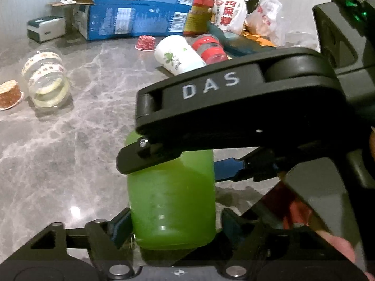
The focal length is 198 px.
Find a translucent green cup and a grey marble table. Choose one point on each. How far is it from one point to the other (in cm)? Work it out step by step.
Translucent green cup: pixel (175, 201), depth: about 11.5 cm
Grey marble table: pixel (45, 148), depth: about 18.0 cm
Offset across the image: about 14.7 cm
Depth offset = 18.0 - 11.5 = 6.5 cm
Straight-line distance = sqrt(offset across the image^2 + depth offset^2) = sqrt(14.7^2 + 6.5^2) = 16.1 cm
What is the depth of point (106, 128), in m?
0.22
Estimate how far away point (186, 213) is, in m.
0.12
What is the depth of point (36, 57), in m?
0.18
